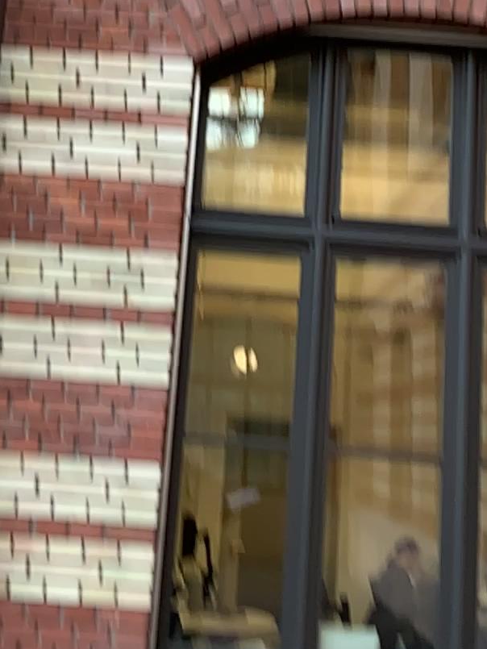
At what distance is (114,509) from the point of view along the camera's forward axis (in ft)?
15.7

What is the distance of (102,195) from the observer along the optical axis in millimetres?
4865

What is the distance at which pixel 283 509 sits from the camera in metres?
5.07

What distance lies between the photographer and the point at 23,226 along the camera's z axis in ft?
15.9

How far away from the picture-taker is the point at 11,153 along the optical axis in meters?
4.88
